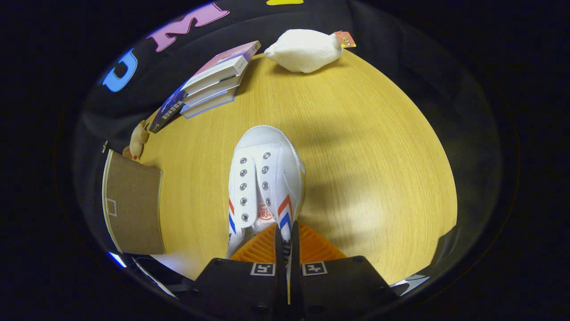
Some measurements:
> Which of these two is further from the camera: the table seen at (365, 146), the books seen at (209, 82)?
the books
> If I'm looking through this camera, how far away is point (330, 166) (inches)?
7.1 inches
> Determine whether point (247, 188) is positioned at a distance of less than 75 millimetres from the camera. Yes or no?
no
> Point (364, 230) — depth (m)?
0.140 metres
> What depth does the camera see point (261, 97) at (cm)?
26.8 centimetres
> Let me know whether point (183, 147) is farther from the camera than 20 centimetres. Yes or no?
yes
